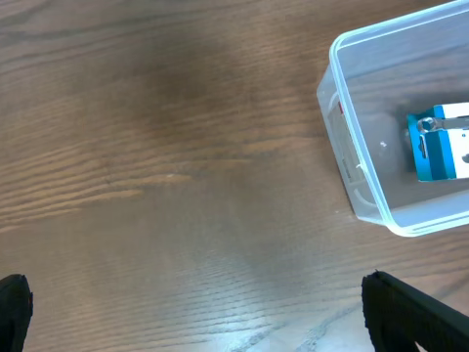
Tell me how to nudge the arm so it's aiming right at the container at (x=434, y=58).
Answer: 10.5 inches to the right / 1.4 inches up
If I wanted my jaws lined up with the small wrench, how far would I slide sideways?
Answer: 9.0 inches to the right
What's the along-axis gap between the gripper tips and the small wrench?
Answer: 9.7 inches
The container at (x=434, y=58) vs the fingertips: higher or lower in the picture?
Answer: Higher
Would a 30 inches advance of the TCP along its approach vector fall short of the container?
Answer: No
